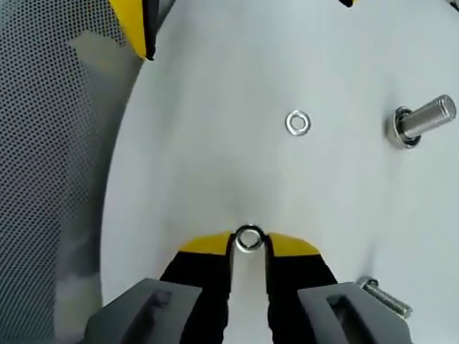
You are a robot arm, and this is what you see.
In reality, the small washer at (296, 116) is 19 millimeters wide.
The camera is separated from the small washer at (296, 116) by 152 millimeters.
